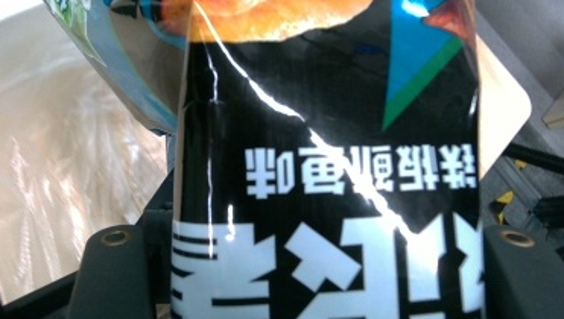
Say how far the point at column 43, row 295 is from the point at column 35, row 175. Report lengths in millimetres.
Estimated: 180 mm.
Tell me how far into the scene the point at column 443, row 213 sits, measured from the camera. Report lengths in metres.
About 0.062 m.
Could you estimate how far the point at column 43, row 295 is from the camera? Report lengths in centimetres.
I'd say 7.2 cm.
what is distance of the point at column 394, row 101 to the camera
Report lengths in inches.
The depth is 2.4 in.
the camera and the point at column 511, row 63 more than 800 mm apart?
yes
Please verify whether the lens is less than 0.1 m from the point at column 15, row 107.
no
